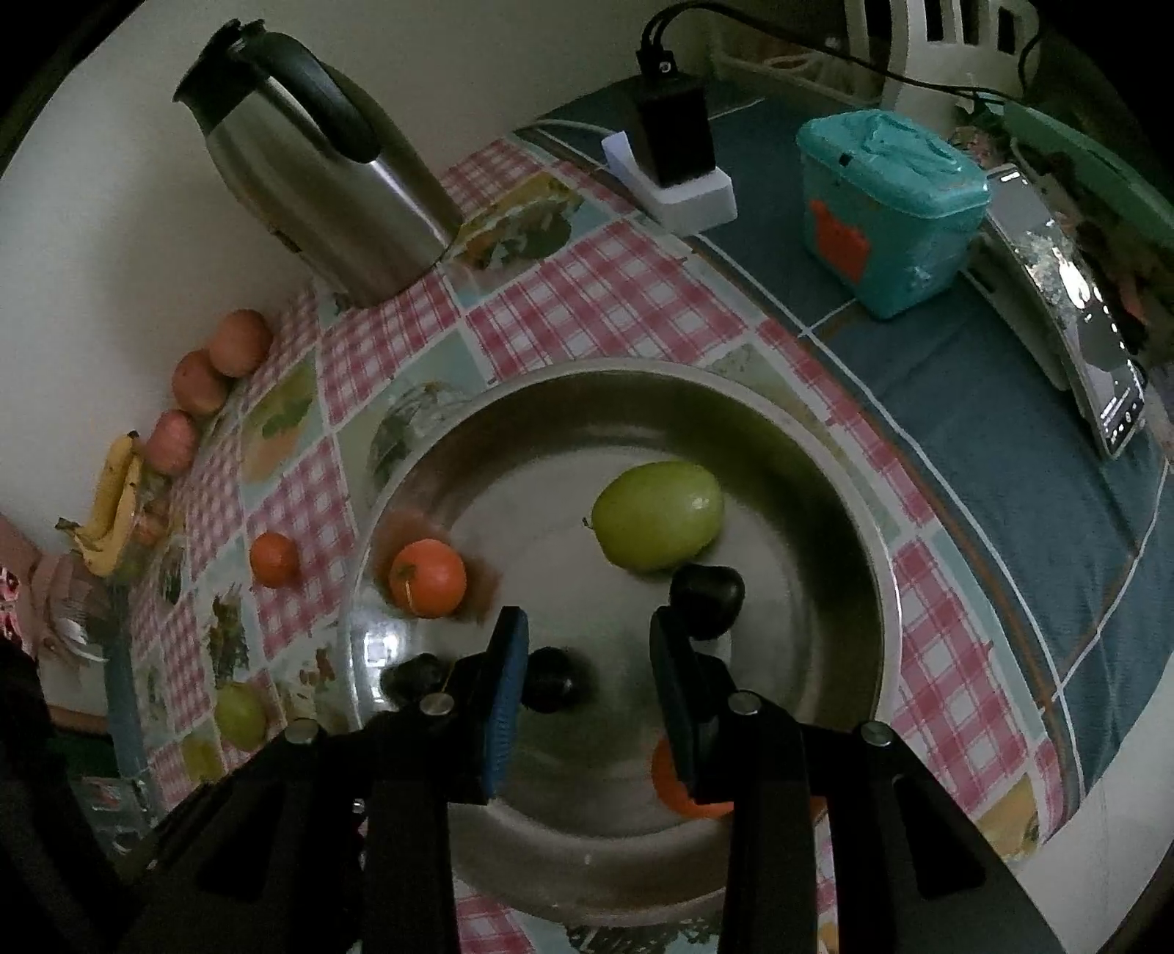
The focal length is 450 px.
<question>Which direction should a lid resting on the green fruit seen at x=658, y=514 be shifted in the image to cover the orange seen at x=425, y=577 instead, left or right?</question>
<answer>left</answer>
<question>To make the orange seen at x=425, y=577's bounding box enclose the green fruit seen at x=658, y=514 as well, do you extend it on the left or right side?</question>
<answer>right</answer>
